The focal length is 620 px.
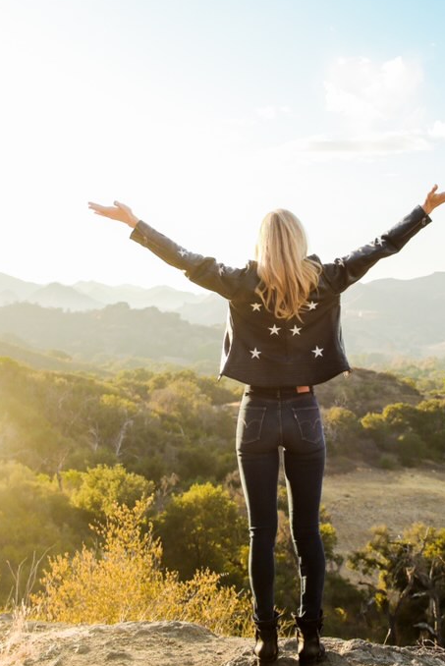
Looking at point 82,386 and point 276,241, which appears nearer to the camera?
point 276,241

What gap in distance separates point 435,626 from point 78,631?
40.0 feet

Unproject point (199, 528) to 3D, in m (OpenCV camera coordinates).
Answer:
(-0.54, 5.30, 17.50)

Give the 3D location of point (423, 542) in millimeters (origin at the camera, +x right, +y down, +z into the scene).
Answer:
(5609, 5800, 17183)

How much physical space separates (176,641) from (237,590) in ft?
36.2

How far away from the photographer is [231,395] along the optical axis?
50.4 metres

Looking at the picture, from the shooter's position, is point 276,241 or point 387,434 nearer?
point 276,241

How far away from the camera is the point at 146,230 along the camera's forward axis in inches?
146

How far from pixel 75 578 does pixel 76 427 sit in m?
25.8

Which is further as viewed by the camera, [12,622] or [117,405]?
[117,405]

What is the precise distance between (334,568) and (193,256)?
18348 mm

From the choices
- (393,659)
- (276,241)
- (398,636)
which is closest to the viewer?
(276,241)

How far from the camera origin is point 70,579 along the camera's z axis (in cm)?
909

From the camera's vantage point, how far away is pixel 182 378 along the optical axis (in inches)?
2027

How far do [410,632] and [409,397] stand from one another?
35.0 metres

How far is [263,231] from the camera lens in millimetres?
3439

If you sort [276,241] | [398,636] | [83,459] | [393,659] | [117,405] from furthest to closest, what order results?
[117,405], [83,459], [398,636], [393,659], [276,241]

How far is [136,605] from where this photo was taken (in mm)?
7431

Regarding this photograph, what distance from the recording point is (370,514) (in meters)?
28.1

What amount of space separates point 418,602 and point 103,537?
879 cm

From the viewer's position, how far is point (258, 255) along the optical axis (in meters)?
3.48

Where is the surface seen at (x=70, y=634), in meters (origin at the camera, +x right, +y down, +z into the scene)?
(-1.02, 2.06, 4.57)

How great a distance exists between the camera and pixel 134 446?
33110 millimetres
